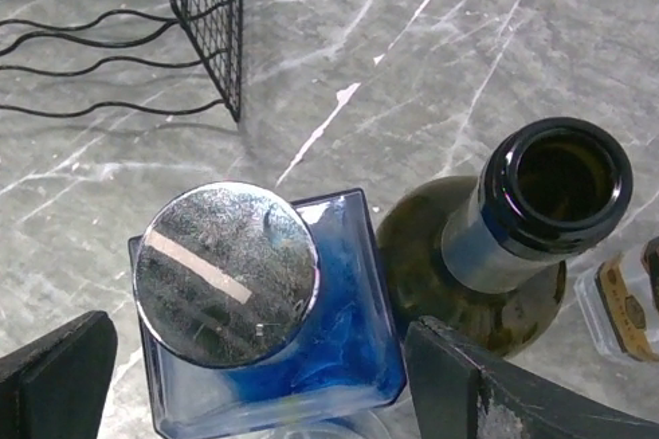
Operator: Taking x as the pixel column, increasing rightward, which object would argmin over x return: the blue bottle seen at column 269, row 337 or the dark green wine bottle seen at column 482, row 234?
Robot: the blue bottle
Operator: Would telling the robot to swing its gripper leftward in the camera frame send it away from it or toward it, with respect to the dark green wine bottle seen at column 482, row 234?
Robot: away from it
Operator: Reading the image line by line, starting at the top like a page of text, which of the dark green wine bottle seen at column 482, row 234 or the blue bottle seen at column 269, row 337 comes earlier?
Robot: the dark green wine bottle
